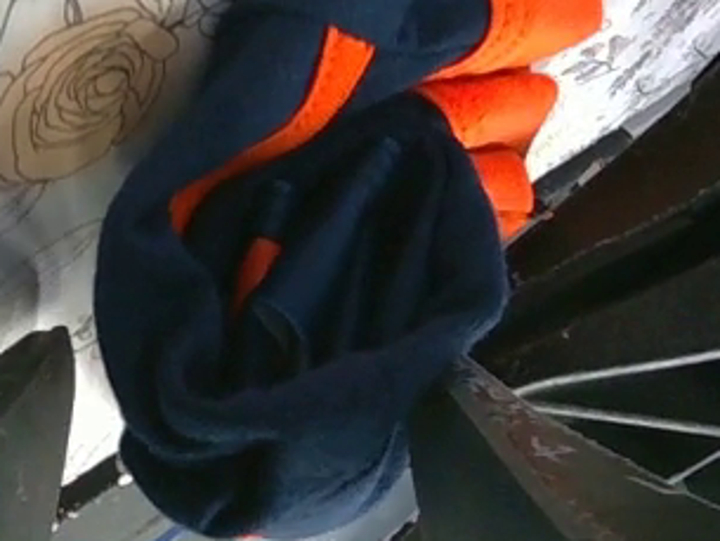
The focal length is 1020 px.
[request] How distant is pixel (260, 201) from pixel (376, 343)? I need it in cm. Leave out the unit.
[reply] 2.3
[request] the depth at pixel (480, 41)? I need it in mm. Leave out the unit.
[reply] 140
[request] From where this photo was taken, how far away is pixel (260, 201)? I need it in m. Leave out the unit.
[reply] 0.129
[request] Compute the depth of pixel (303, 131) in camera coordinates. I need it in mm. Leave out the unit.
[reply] 126
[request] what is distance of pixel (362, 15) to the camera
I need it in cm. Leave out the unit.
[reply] 12.7
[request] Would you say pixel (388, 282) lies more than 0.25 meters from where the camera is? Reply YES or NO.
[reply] NO
